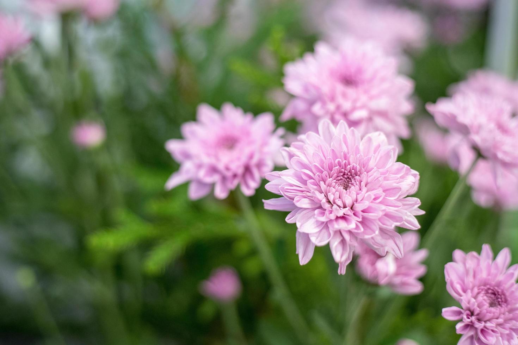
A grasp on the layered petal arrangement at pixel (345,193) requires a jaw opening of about 6 cm.
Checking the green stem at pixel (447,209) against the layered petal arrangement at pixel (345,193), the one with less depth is the layered petal arrangement.
